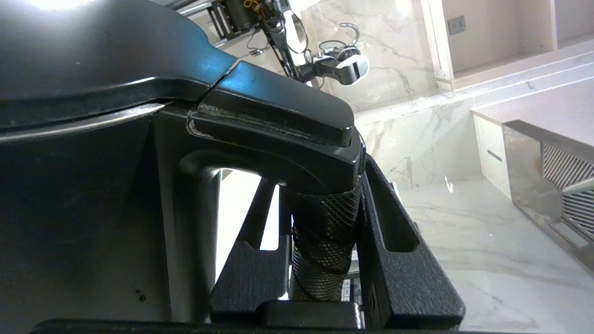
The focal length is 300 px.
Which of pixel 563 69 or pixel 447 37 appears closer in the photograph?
pixel 563 69

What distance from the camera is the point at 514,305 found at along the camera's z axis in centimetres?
76.8

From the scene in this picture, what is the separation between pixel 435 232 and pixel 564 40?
131.5cm

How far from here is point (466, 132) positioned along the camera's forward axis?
1370 mm

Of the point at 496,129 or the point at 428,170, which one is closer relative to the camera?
the point at 496,129

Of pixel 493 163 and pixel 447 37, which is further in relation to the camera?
pixel 447 37

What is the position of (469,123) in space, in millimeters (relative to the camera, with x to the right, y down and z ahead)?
(763, -217, 1357)

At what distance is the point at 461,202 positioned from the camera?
48.96 inches

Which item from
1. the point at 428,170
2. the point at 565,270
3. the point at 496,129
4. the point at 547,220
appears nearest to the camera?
the point at 565,270

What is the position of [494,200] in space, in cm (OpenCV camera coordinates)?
(76.6, 11.2, 118.9)

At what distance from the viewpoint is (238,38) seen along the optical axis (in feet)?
3.749

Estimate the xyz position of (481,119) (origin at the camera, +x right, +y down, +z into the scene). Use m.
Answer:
(0.780, -0.222, 1.299)

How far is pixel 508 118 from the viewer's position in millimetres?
1274

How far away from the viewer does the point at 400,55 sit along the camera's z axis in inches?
70.03

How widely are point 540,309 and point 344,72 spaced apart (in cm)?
86.0

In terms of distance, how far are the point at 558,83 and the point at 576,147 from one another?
594 millimetres

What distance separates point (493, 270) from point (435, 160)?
25.51 inches

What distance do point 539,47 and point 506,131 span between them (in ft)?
2.797

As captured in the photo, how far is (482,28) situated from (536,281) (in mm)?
1457

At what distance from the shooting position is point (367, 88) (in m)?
1.867

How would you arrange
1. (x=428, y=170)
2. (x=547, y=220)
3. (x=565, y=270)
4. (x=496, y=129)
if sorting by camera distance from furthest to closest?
(x=428, y=170), (x=496, y=129), (x=547, y=220), (x=565, y=270)

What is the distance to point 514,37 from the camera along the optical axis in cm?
168.1

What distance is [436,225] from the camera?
115.5 cm
